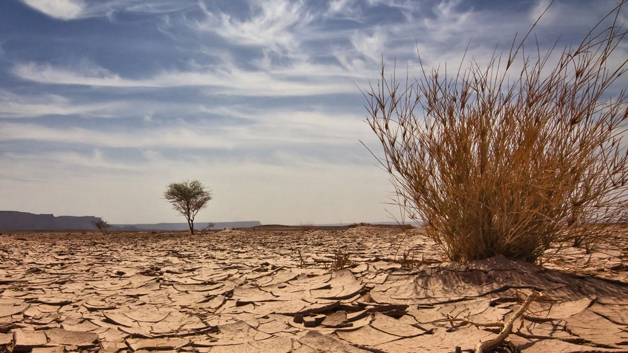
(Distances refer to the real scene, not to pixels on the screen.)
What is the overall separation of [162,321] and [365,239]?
635 cm

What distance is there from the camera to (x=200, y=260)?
19.0ft

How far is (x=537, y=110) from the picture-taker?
3.09 metres

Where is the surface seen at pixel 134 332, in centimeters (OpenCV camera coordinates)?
(-123, 107, 271)

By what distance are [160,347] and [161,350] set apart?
0.03 meters

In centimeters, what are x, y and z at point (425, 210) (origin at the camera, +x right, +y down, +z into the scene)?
(100, 30, 353)

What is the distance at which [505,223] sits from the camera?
3082 millimetres

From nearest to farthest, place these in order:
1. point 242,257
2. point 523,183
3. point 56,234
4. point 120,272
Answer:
point 523,183, point 120,272, point 242,257, point 56,234

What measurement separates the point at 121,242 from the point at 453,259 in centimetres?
998

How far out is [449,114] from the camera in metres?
3.35

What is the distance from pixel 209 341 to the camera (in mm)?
2436

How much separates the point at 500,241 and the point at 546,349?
4.85 ft

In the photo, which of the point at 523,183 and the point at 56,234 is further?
the point at 56,234

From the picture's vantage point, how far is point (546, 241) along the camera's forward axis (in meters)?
3.19

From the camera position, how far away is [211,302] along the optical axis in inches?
132

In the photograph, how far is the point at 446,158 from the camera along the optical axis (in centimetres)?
329

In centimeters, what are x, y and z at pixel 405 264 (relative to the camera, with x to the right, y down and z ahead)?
(84, 81, 362)

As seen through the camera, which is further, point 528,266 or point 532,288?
point 528,266

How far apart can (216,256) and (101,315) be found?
307cm

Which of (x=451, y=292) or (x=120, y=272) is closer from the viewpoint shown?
(x=451, y=292)

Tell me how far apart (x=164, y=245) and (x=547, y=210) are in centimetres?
806

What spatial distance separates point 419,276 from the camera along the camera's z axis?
320cm

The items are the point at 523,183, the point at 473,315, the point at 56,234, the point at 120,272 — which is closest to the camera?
the point at 473,315
